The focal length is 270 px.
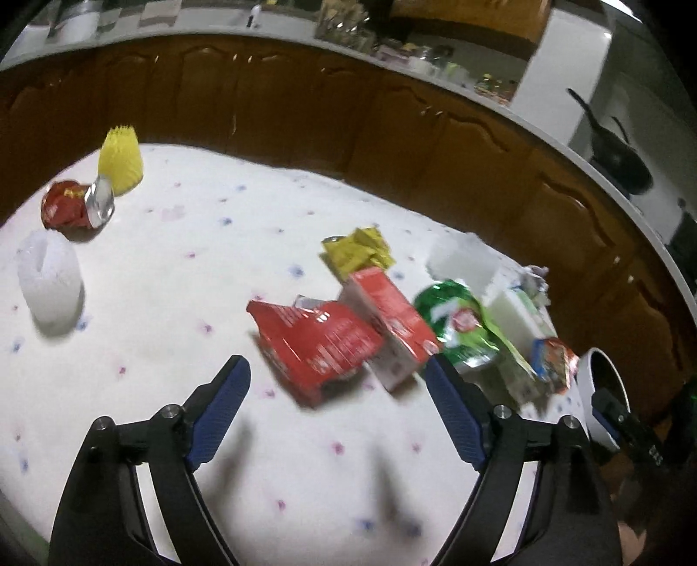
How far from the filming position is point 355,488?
0.135 m

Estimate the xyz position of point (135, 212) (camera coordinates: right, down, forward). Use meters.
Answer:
(-0.225, -0.084, 0.233)

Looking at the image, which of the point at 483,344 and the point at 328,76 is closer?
the point at 483,344

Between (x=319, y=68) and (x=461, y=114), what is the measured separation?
68.8 centimetres

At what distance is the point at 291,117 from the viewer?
3.661 feet

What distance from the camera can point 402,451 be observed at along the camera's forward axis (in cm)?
16.1

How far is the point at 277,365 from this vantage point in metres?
0.173

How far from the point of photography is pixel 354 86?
109.1 cm

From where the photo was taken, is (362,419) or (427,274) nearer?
(362,419)

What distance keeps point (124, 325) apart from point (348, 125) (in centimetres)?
144.8

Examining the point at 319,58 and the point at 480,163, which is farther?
the point at 319,58

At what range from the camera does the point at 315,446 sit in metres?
0.149

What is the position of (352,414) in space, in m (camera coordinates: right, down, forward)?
(0.011, 0.089, 0.172)

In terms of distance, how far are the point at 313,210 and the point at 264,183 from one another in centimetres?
8.3

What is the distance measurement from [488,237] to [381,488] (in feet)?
2.937

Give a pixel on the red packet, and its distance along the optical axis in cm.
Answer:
(313,344), 15.6 cm

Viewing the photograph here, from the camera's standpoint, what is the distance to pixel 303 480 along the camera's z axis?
131mm

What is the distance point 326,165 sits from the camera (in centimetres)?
142.1
